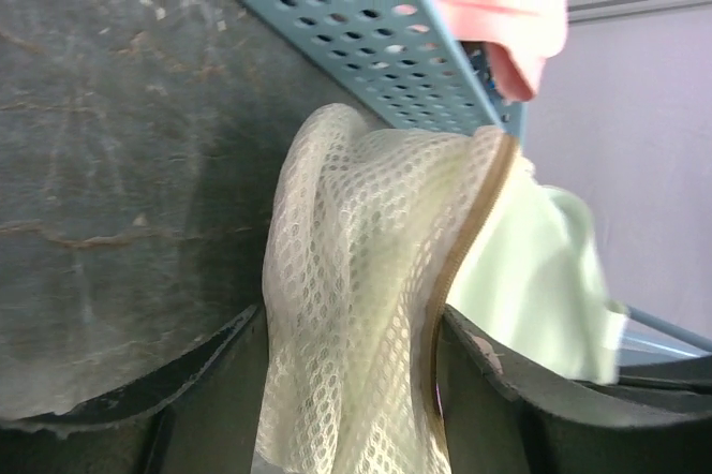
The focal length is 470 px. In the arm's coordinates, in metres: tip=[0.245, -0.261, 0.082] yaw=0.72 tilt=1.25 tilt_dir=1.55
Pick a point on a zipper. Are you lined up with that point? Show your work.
Zipper: pixel (498, 172)
Going straight down, the gripper lands at: (349, 316)
Offset right in the image ≈ 0.023 m
Offset up in the image ≈ 0.045 m
Image right, in the arm's axes = (cos(yaw), sin(yaw)) = (cos(0.72), sin(0.72)) = (0.752, 0.659)
Image up, in the arm's axes = (-sin(yaw), cos(yaw)) = (-0.659, 0.752)
Move = offset right × image right + offset up × image up = 0.023 × (0.752, 0.659) + 0.045 × (-0.659, 0.752) = (-0.012, 0.049) m
Target = tip + move = (0.245, -0.261) + (-0.012, 0.049) = (0.233, -0.212) m
Length of the move = √((-0.012)² + 0.049²) = 0.050 m
Lined up (within 0.02 m)? 0.050 ≥ 0.02, so no
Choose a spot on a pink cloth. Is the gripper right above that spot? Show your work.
Pink cloth: pixel (520, 26)
Going straight down, the gripper lands at: (349, 316)
Offset right in the image ≈ 0.205 m
Offset up in the image ≈ 0.154 m
Image right, in the arm's axes = (cos(yaw), sin(yaw)) = (cos(0.72), sin(0.72)) = (0.752, 0.659)
Image up, in the arm's axes = (-sin(yaw), cos(yaw)) = (-0.659, 0.752)
Move = offset right × image right + offset up × image up = 0.205 × (0.752, 0.659) + 0.154 × (-0.659, 0.752) = (0.053, 0.251) m
Target = tip + move = (0.245, -0.261) + (0.053, 0.251) = (0.298, -0.010) m
Length of the move = √(0.053² + 0.251²) = 0.257 m
Lined up (within 0.02 m)? 0.257 ≥ 0.02, so no
